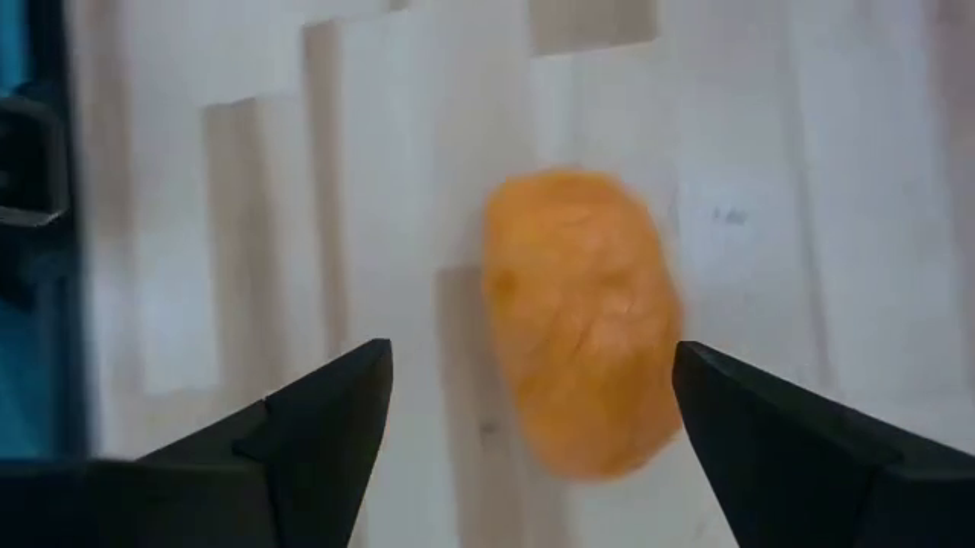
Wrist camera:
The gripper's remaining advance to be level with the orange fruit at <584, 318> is 0.02m.
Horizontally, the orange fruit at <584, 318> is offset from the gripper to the right.
